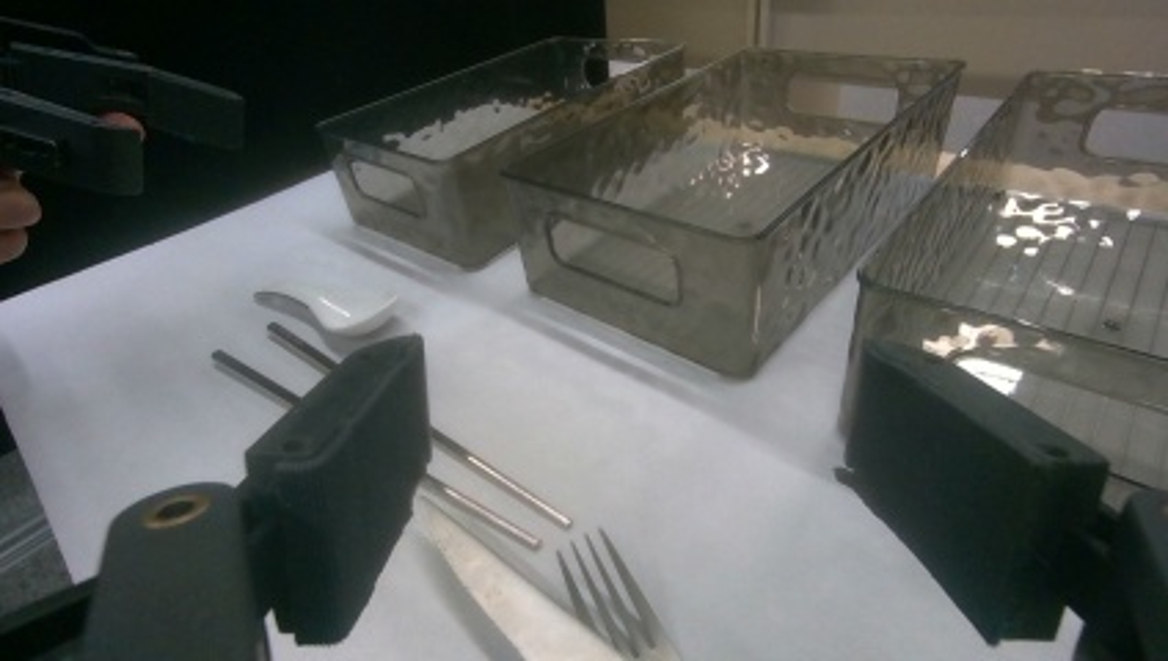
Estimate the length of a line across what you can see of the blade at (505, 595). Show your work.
Actual size ≈ 1.5 cm
Endpoints: (490, 614), (521, 576)
Apparent size = sqrt((521 - 490)^2 + (614 - 576)^2) = 49 px
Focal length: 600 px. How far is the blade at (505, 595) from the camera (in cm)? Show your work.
Depth = focal length * actual size / apparent size = 600 * 1.5 / 49 = 18.4 cm
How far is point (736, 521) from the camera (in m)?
0.22
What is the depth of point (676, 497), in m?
0.23
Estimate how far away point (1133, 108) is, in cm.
32.5
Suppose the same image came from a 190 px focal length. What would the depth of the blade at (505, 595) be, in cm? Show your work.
Depth = focal length * actual size / apparent size = 190 * 1.5 / 49 = 5.8 cm
